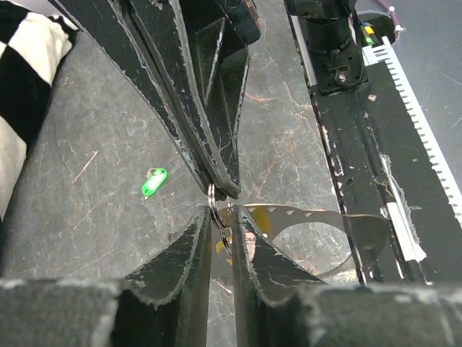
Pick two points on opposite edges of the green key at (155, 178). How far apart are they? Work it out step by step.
Physical size ≈ 5.2 cm
Opposite edges: (145, 198), (161, 167)
Apparent size = √((161 − 145)² + (198 − 167)²) = 35 px
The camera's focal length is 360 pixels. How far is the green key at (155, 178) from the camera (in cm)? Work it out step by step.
Depth = focal length × physical size ÷ apparent size = 360 × 5.2 ÷ 35 = 53.5 cm
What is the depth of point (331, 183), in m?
0.462
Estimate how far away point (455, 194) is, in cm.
40.4
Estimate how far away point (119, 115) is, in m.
0.657
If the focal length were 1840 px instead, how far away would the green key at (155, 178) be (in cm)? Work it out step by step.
Depth = focal length × physical size ÷ apparent size = 1840 × 5.2 ÷ 35 = 273.4 cm
